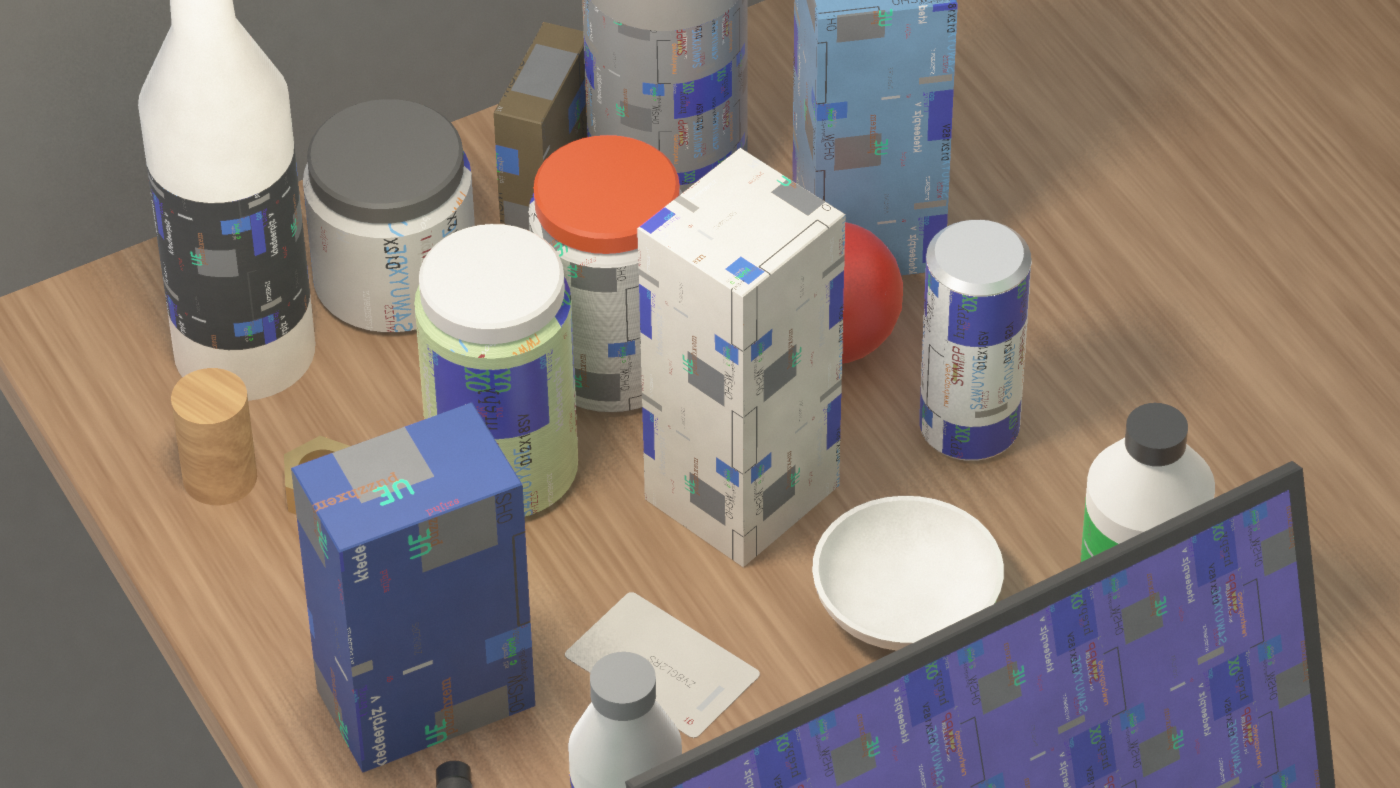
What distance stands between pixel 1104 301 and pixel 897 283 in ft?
0.424

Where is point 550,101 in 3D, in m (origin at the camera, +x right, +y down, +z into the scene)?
(-0.080, -0.157, 2.378)

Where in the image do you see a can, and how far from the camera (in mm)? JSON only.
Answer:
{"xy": [974, 339], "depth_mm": 2242}

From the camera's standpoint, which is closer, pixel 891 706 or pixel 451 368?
pixel 891 706

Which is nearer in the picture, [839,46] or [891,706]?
[891,706]

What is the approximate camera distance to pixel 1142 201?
96.21 inches

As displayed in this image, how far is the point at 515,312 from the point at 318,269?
217 millimetres

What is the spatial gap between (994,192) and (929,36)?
0.193 m

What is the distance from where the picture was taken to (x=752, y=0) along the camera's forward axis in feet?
9.061

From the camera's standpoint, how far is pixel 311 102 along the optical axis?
2.624 metres

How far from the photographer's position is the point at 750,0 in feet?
9.058

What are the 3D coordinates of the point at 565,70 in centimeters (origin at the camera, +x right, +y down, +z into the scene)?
(-7.3, -17.5, 239.4)

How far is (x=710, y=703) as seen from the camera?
86.98 inches

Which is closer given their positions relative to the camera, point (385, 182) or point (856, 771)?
point (856, 771)

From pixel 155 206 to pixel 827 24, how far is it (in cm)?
35.7

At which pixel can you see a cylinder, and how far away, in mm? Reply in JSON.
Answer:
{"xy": [214, 436], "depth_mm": 2261}

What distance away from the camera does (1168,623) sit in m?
2.020

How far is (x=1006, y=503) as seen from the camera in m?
2.297

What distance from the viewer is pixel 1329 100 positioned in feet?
8.189
